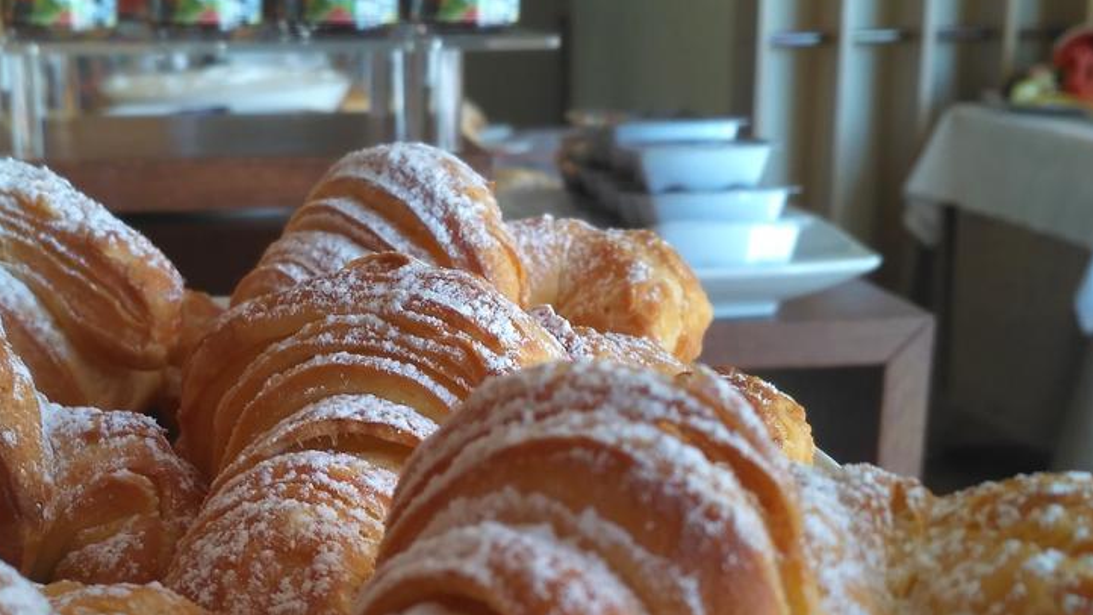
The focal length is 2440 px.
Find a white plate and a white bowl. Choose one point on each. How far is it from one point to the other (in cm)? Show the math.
White plate: pixel (787, 277), depth ≈ 205.0 cm
White bowl: pixel (704, 205), depth ≈ 207.6 cm
Difference in the image plane ≈ 9.3 cm
Depth difference = 207.6 - 205.0 = 2.6 cm
Total distance = √(difference in the image plane² + depth difference²) = √(9.3² + 2.6²) = 9.7 cm
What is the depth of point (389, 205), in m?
1.608
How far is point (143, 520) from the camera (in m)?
1.464
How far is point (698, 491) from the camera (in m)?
1.261
